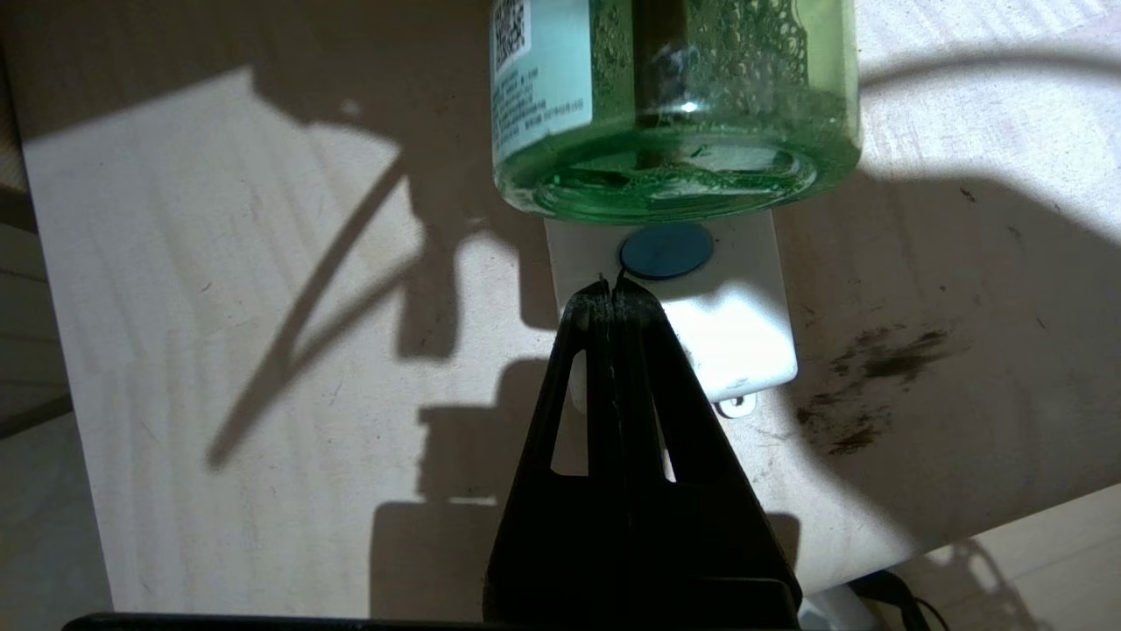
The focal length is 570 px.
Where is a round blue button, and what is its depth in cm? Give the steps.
Position in the image: (663, 251)
Opposite edges: (619, 254), (712, 249)
Apparent span = √((712 - 619)² + (254 - 249)²) = 93 px
Real span ≈ 2.1 cm
Depth = focal length × real span / apparent span = 570 × 2.1 / 93 = 12.9 cm
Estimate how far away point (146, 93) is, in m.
0.18
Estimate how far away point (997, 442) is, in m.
0.16
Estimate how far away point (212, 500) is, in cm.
16.8
